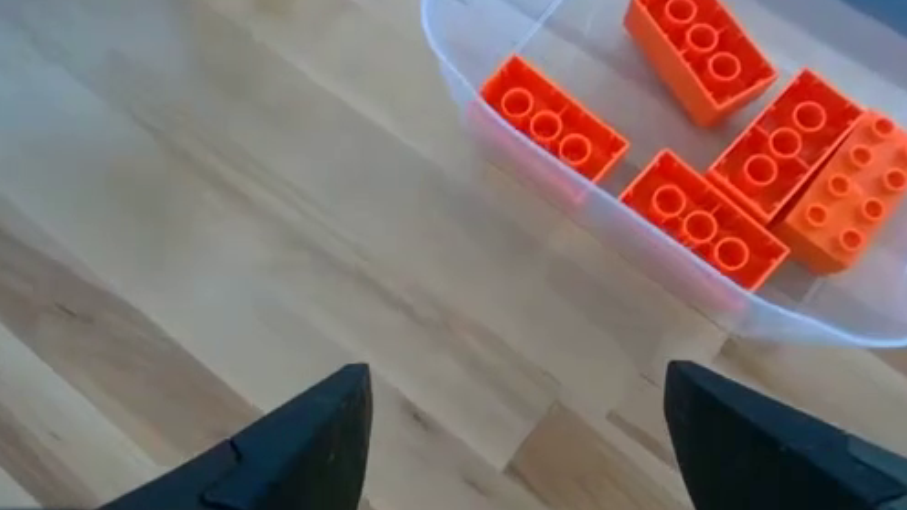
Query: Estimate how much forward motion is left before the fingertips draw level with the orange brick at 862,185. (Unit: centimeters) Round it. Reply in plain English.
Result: The fingertips would come level with the orange brick at 862,185 after a forward move of 15 cm.
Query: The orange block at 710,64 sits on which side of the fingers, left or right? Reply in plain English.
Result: Measured against the claw, the orange block at 710,64 lies right.
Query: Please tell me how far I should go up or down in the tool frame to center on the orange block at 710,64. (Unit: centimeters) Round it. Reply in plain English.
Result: In the end effector's frame, the vertical correction needed to align with the orange block at 710,64 is 5 cm up.
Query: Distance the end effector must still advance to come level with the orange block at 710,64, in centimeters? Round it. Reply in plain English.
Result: The gripper's remaining advance to be level with the orange block at 710,64 is 18 cm.
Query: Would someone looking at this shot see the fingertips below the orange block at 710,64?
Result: Yes.
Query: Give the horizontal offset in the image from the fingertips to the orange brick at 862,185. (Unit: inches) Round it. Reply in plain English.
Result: The lateral offset of the orange brick at 862,185 from the gripper fingertips is 6 in to the right.
